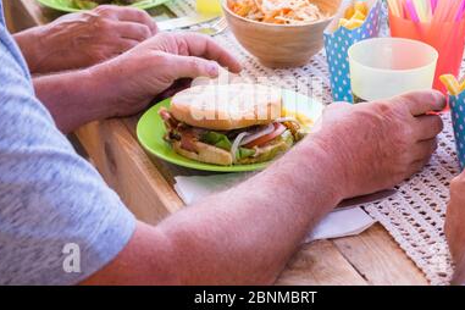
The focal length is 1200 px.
From the white napkin at (228, 181) to the sandwich on green plate at (230, 125) it is 5.6 centimetres.
The scene depth at the green plate at (166, 151) is 122.5 centimetres.
As far as I can tell, the sandwich on green plate at (230, 125) is 119.6 centimetres from the camera.
The longest side of the green plate at (166, 151) is approximately 19.2 centimetres.
